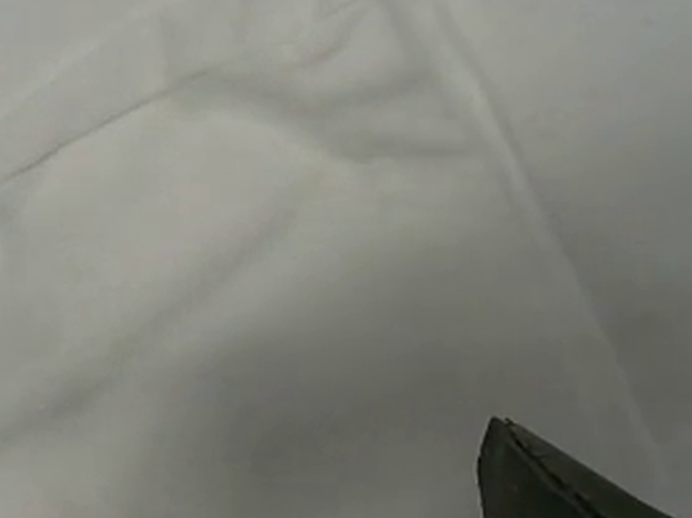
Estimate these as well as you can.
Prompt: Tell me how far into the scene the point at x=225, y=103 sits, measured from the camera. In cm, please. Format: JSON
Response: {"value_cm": 21.3}

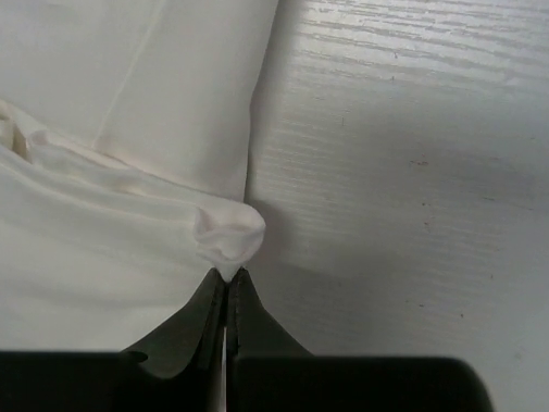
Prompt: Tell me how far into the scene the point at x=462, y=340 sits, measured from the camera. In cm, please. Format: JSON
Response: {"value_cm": 15.6}

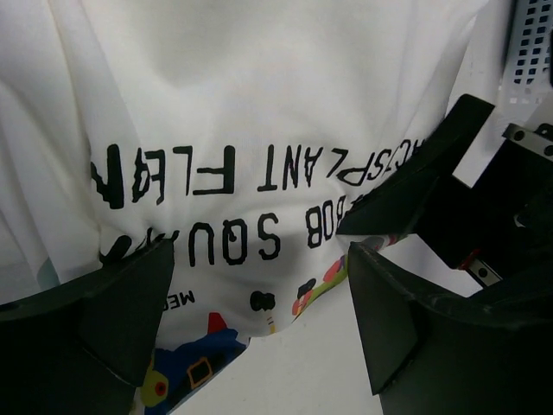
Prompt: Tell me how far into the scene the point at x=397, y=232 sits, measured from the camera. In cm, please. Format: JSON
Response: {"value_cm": 24.2}

